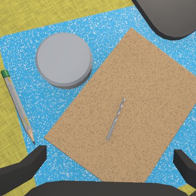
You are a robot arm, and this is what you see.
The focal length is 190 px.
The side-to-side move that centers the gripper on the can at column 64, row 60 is 7.0 centimeters to the left.
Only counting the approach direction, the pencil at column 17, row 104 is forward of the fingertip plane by 13.9 centimeters.
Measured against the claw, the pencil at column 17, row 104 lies left.
